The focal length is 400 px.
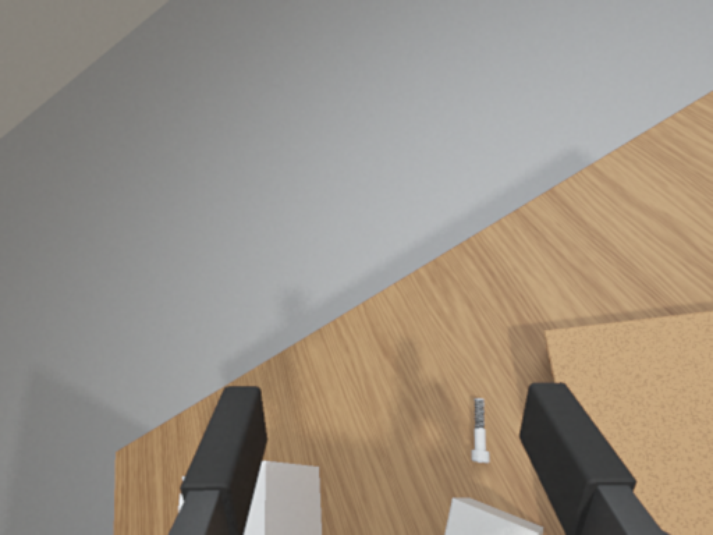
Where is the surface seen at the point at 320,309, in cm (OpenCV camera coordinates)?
(-11.4, 13.6, 127.7)

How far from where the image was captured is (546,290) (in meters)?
0.248

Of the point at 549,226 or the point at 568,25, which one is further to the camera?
the point at 568,25

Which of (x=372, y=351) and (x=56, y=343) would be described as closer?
(x=372, y=351)

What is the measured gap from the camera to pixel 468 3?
5.494 ft

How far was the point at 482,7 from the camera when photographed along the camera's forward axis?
162.2 cm

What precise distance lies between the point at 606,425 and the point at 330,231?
1271mm

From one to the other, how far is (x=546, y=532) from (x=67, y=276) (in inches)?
97.94

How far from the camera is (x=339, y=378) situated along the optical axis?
282mm

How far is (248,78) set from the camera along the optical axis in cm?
222.7

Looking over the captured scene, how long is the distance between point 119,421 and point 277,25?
224.2 centimetres

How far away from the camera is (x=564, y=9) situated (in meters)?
1.419

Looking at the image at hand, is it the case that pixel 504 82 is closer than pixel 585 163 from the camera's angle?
No

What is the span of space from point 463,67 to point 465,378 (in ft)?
5.077

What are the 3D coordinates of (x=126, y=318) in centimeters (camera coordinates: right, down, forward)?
(-98.7, 21.8, 170.4)

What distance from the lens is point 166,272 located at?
173.0 centimetres

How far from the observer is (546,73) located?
132.1cm
